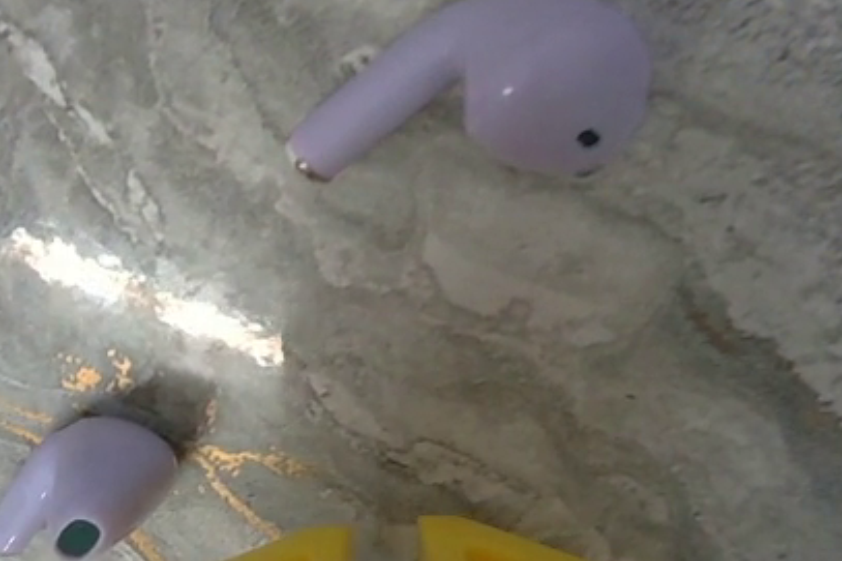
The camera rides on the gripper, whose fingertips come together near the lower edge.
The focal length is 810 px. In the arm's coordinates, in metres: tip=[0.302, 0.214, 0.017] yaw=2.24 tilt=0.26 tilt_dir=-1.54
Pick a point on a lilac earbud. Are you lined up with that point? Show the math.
Lilac earbud: pixel (553, 65)
Spot straight below the gripper: (389, 541)
Gap right in the image ≈ 0.017 m
Gap up in the image ≈ 0.057 m
Image right, in the arm's axes = (cos(yaw), sin(yaw)) = (cos(2.24), sin(2.24)) = (-0.620, 0.784)
Image up, in the arm's axes = (-sin(yaw), cos(yaw)) = (-0.784, -0.620)
Move = gap right * image right + gap up * image up = 0.017 * (-0.620, 0.784) + 0.057 * (-0.784, -0.620) = (-0.055, -0.022) m
New position = tip + move = (0.302, 0.214) + (-0.055, -0.022) = (0.247, 0.192) m
Distance to move = sqrt((-0.055)^2 + (-0.022)^2) = 0.059 m
Lined up (within 0.02 m)? 0.059 >= 0.02, so no
